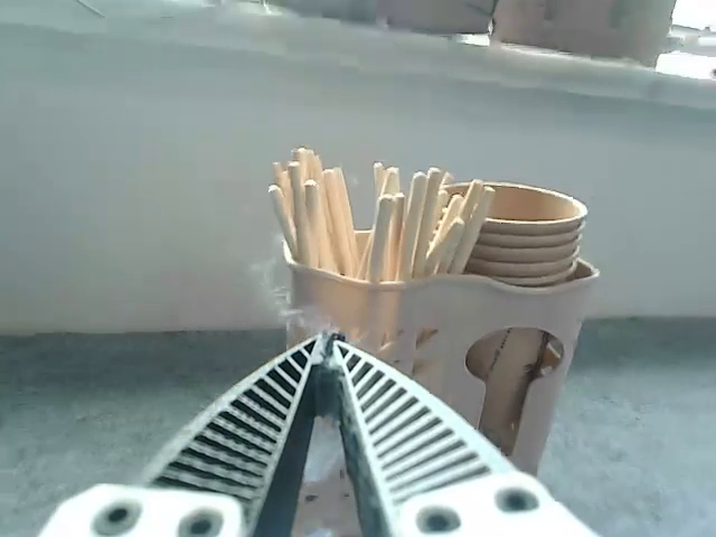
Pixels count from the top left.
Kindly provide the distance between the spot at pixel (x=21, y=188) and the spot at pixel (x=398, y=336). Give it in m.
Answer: Approximately 0.358 meters
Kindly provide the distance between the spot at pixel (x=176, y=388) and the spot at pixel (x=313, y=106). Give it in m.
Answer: Approximately 0.255 meters
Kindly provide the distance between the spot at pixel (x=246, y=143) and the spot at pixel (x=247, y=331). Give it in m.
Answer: Approximately 0.176 meters
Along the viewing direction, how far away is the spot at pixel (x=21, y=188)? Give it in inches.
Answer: Approximately 16.0 inches
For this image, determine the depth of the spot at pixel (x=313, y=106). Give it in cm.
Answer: Approximately 43.2 centimeters
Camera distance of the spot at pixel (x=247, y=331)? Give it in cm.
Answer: Approximately 48.5 centimeters
